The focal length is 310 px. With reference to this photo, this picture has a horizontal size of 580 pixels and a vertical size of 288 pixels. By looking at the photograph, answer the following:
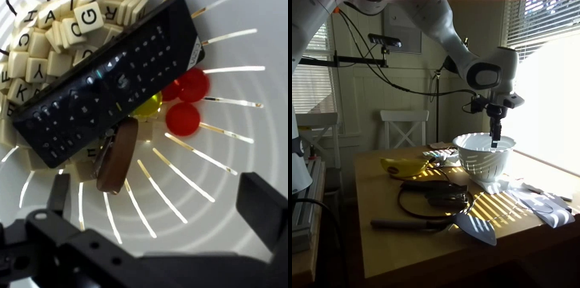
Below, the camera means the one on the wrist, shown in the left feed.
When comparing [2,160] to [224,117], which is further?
[224,117]

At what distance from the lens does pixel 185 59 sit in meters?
0.261

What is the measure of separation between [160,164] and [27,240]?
0.685 feet

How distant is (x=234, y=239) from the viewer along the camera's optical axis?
0.233 meters

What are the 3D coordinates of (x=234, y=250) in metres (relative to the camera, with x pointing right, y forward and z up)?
(0.062, 0.228, -0.074)

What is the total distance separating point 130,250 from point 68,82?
0.455 feet

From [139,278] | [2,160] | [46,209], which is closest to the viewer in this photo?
[139,278]

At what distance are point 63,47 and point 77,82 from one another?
0.117ft

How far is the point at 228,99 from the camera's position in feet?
0.933

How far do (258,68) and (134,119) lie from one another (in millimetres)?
103

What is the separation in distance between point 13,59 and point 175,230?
0.184 meters

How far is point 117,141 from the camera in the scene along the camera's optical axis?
26.2cm

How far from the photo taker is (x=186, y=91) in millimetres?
294

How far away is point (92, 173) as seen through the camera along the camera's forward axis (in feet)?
0.935

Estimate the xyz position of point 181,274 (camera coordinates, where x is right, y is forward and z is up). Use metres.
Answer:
(0.010, 0.090, -0.037)

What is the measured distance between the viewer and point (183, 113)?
30.1 centimetres

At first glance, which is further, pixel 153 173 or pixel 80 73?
pixel 153 173

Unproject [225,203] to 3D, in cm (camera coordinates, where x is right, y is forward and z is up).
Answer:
(6.2, 25.6, -4.7)

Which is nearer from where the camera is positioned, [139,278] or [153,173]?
[139,278]

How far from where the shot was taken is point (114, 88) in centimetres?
24.3

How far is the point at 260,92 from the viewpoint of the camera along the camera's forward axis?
258 mm

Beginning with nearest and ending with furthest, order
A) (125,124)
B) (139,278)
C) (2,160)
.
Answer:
(139,278) → (2,160) → (125,124)

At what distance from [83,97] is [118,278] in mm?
176
